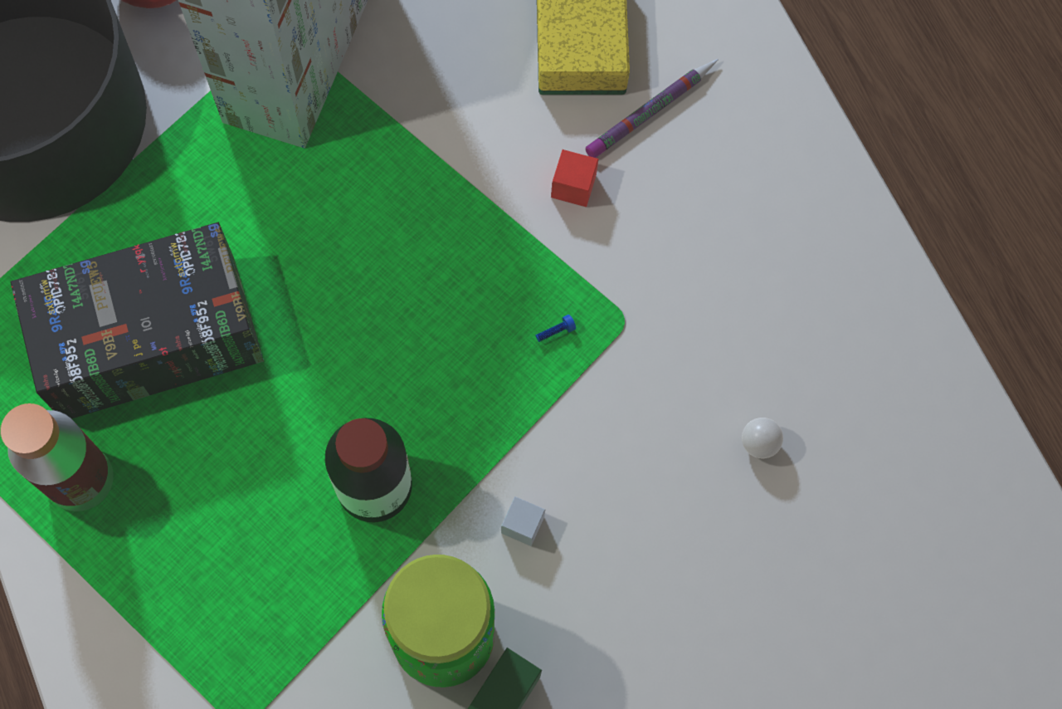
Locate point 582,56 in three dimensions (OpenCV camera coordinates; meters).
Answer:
(0.036, -0.211, 1.050)

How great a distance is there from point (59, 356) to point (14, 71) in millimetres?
254

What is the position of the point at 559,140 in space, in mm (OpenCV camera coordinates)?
(21, -153, 1062)

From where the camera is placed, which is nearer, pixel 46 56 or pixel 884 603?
pixel 884 603

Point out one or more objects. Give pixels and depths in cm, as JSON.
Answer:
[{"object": "bottle", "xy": [56, 457], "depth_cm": 87.8}, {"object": "pen", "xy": [647, 110], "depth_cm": 106.0}]

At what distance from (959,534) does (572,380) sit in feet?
0.90

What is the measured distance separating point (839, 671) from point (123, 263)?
52.7 cm

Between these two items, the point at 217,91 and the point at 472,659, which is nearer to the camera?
the point at 472,659

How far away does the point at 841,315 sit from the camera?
1023 millimetres

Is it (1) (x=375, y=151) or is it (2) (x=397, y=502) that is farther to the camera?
(1) (x=375, y=151)

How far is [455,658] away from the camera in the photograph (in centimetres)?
83.7

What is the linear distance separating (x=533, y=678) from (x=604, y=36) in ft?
1.49

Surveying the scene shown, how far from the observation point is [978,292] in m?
2.06

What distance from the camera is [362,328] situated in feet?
3.31

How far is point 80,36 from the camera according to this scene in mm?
1074

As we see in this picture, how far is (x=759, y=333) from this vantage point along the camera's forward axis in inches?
40.05

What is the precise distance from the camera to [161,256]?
955mm

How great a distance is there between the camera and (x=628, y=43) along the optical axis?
41.58 inches
